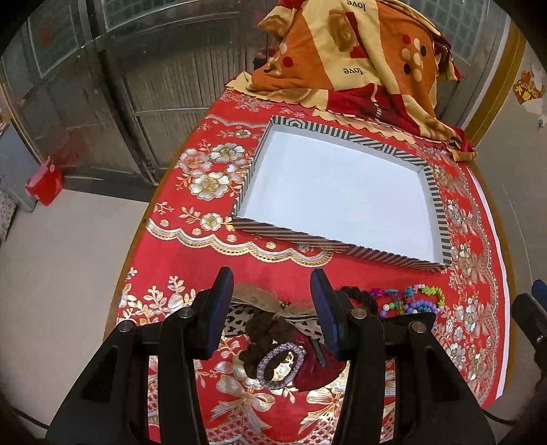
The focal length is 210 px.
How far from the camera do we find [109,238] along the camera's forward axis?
1125 mm

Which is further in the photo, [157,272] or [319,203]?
[319,203]

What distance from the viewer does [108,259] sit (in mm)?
1062

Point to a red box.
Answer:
(44, 185)

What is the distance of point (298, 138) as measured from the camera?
376 mm

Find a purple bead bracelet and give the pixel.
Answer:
[280, 364]

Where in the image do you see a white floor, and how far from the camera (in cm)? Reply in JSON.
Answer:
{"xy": [342, 191], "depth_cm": 31.9}

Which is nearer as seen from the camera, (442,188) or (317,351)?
(317,351)

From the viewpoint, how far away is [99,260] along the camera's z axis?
1047mm

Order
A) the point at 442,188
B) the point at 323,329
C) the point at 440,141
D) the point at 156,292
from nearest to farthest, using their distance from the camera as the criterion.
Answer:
the point at 323,329
the point at 156,292
the point at 442,188
the point at 440,141

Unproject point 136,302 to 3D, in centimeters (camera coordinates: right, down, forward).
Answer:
(-17.3, 10.1, 21.7)

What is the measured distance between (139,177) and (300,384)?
1516 mm

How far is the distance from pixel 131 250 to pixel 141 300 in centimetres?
7.3

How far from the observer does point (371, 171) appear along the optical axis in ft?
1.145

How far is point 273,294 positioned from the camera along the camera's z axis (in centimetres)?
21.4

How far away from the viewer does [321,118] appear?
423 mm

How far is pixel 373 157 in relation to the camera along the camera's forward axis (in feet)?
1.211

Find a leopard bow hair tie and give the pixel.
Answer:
[269,308]

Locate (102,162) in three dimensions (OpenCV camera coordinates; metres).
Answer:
(-1.208, -0.442, 1.106)

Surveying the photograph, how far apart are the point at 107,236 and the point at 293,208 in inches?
56.22

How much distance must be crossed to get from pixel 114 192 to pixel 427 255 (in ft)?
5.870
